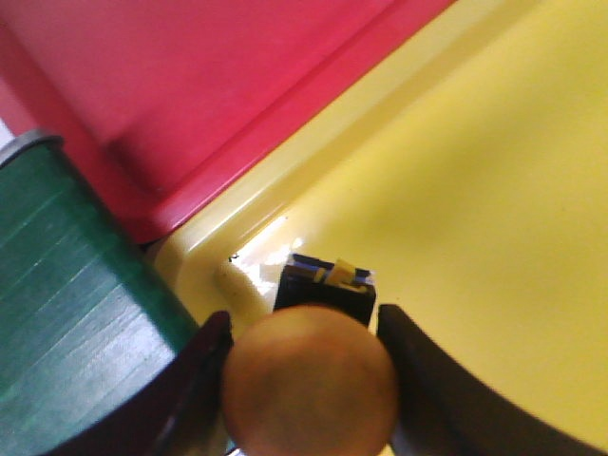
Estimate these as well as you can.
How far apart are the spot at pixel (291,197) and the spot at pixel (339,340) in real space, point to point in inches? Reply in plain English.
roughly 6.3 in
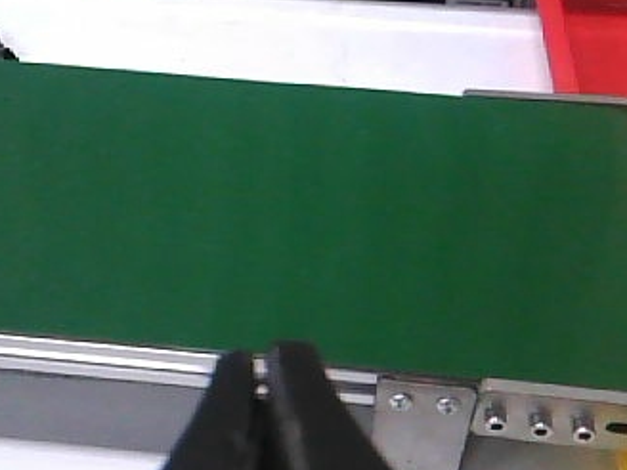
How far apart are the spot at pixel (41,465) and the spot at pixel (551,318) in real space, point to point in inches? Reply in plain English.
roughly 7.9 in
